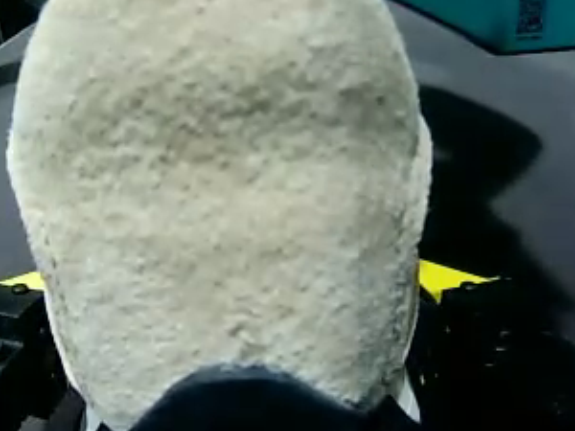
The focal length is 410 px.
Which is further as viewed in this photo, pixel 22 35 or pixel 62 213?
pixel 22 35

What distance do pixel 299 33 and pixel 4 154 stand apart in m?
0.268

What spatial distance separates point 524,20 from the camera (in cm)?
31.0

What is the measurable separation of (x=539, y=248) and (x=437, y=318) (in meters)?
0.101

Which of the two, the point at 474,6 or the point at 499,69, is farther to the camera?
the point at 474,6

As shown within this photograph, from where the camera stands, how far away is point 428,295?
9.1cm

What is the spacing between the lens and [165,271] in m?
0.057

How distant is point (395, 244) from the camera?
0.216 ft

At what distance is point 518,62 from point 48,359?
39.5 cm

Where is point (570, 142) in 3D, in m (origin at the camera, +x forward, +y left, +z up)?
(0.211, -0.181, 0.033)

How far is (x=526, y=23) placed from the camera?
313 mm

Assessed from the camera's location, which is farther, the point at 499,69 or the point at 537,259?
the point at 499,69

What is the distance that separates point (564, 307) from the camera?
128mm

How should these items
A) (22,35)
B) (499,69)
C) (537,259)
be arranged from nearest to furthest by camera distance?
(537,259), (499,69), (22,35)

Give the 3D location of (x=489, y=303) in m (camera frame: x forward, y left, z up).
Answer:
(0.077, -0.042, -0.021)

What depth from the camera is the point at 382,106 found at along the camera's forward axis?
0.190ft

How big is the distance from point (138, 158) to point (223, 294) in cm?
2.3

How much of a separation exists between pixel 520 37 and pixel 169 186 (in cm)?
39.5

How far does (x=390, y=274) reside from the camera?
6.6 centimetres

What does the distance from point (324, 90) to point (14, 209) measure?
20.3 centimetres

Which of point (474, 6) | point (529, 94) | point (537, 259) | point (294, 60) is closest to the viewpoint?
point (294, 60)

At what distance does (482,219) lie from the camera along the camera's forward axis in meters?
0.171

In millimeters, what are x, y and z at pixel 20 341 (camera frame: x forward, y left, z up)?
(66, 51, -29)
